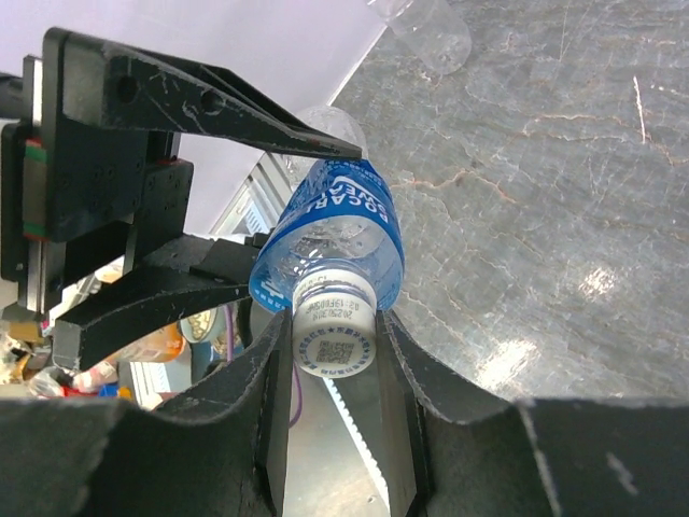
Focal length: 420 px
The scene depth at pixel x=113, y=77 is 113 mm.
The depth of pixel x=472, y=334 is 435 mm.
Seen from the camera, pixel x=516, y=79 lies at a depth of 460 mm.
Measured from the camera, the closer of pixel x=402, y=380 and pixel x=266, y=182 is pixel x=402, y=380.
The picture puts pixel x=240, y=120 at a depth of 155 mm.
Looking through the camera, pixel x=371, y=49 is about 633 mm away.
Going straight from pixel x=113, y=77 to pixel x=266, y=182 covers 630 mm.
